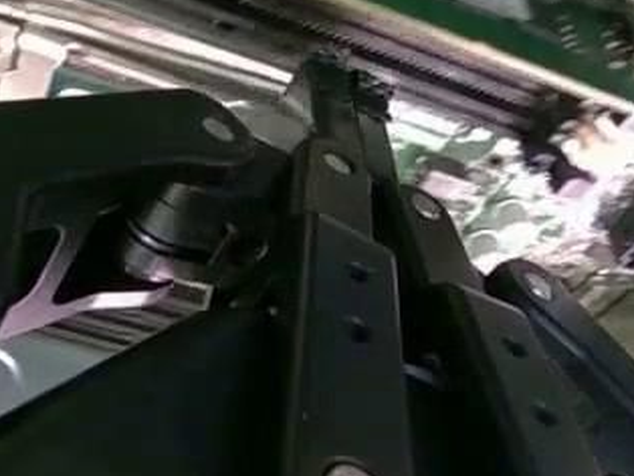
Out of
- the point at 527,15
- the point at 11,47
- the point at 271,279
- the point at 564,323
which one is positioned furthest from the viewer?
the point at 11,47

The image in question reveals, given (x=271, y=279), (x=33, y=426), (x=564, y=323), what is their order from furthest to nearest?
(x=564, y=323) > (x=271, y=279) > (x=33, y=426)

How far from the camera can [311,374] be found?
0.07 m

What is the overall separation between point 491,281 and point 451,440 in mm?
40

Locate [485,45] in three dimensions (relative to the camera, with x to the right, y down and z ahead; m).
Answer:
(0.026, -0.030, 0.124)

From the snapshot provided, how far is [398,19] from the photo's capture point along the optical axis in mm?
120

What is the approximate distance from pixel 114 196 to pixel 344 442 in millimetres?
45

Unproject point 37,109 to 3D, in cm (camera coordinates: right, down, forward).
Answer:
(-3.4, -1.6, 9.4)

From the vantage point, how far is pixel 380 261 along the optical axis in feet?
0.32

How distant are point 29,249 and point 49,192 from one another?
0.01m

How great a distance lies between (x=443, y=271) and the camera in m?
0.11

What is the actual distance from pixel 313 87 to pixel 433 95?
0.118 ft

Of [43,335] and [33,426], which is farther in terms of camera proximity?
[43,335]

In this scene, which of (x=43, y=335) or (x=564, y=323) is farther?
(x=43, y=335)

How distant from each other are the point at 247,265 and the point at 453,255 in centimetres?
3.0

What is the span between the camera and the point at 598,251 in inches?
8.31

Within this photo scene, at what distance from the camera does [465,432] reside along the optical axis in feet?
0.28

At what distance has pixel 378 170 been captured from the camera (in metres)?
0.13

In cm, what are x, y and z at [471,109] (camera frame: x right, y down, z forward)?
(3.3, -2.7, 17.1)

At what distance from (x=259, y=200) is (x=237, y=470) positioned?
0.05m

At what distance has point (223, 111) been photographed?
0.381 feet

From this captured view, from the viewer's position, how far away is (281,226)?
0.337 ft
